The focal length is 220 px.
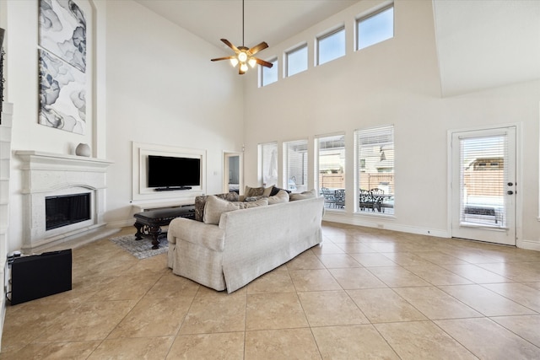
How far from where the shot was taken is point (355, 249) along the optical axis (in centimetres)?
350

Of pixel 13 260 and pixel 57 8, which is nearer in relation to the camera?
pixel 13 260

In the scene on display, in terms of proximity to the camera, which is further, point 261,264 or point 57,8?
point 57,8

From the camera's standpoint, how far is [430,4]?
412 centimetres

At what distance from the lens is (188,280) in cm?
247

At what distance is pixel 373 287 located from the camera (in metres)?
2.28

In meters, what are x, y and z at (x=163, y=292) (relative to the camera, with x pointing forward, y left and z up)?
(2.21, 1.09, -1.15)

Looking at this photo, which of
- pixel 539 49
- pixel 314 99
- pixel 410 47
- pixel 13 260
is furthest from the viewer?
pixel 314 99

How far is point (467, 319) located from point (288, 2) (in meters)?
6.34

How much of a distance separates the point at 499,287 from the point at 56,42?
704 cm

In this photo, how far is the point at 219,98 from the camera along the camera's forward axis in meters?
7.07

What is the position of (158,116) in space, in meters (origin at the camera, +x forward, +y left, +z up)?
(5.63, 2.91, 1.65)

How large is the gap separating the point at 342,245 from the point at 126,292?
309 centimetres

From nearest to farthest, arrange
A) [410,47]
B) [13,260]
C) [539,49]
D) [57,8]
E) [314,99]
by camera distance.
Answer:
[13,260]
[539,49]
[57,8]
[410,47]
[314,99]

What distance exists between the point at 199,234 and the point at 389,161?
4347 mm

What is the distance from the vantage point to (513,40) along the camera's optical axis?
2988 millimetres

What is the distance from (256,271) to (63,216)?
378 cm

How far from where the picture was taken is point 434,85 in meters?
4.13

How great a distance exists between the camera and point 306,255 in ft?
10.7

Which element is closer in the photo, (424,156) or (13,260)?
(13,260)

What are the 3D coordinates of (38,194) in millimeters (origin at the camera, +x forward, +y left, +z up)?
(3291, 3527, -218)

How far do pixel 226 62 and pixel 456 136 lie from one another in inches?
263

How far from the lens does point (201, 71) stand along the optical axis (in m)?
6.56
